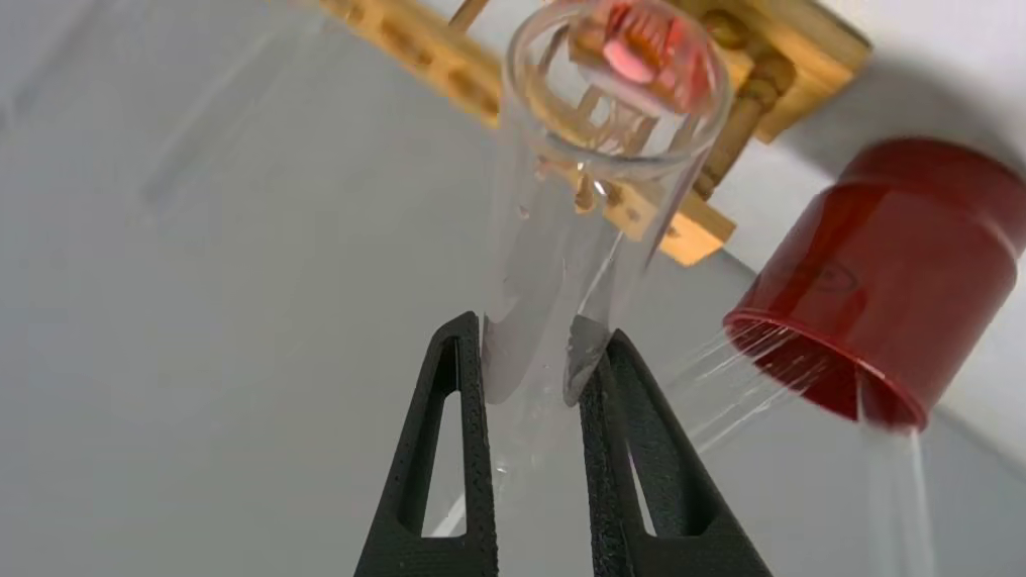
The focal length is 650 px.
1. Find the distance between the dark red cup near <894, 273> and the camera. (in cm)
approx. 22.4 cm
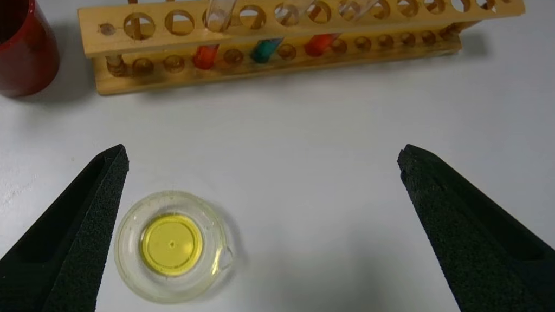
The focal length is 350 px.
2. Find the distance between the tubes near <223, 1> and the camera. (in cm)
approx. 24.1 cm
